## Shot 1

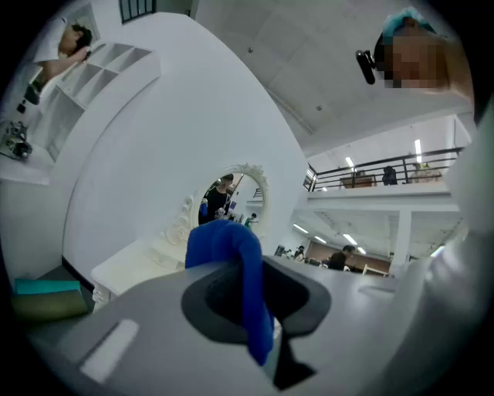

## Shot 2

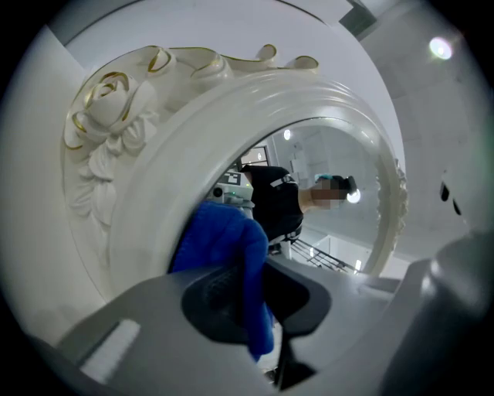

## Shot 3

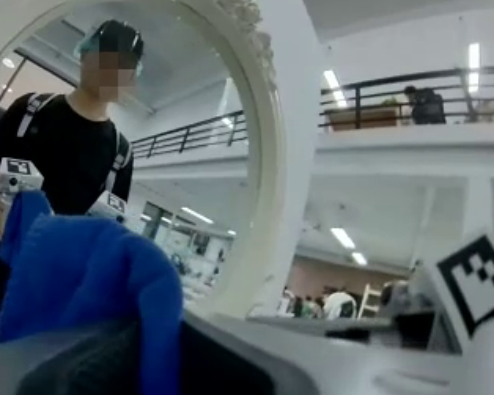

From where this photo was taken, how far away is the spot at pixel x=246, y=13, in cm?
36.7

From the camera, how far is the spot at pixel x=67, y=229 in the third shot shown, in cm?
8.3

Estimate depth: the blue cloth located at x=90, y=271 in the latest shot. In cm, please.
8.3

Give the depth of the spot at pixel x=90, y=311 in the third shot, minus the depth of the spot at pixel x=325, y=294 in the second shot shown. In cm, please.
4.0

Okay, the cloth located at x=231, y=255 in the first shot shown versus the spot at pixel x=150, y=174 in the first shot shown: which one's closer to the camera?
cloth located at x=231, y=255 in the first shot shown

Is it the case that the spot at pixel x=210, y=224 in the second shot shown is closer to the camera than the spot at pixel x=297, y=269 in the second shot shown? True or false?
false

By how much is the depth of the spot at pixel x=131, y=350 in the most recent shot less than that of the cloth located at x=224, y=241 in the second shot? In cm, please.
2.0

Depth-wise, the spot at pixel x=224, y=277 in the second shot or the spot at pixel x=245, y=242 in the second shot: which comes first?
spot at pixel x=224, y=277 in the second shot

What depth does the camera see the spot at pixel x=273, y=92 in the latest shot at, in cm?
45.6

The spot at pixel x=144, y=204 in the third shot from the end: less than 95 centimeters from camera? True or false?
true

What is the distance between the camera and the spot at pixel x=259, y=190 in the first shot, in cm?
93.4

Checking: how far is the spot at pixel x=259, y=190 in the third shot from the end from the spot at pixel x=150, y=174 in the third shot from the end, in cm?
79.7

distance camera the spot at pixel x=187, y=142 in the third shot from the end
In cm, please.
71.3

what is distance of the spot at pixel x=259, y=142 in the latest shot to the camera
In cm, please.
48.5

